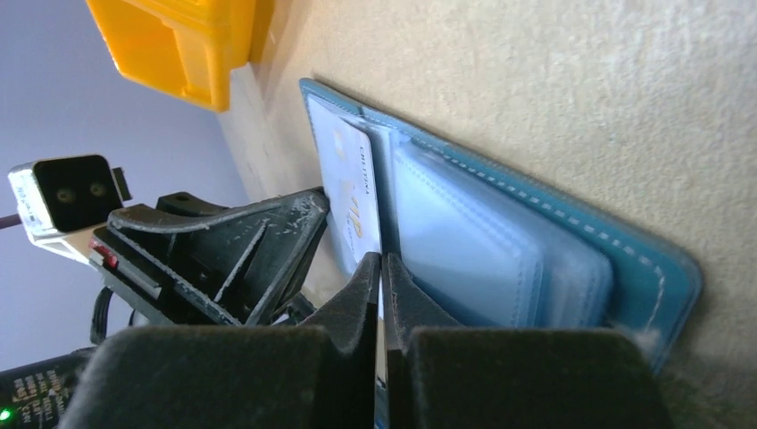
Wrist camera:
### Nudging the orange bin seen at (143, 30) so it sits further from the image's vertical centre line means moving it which way, left or right?
left

### On which side should I place a label so it sits over the orange bin seen at (143, 30), right or left?
left

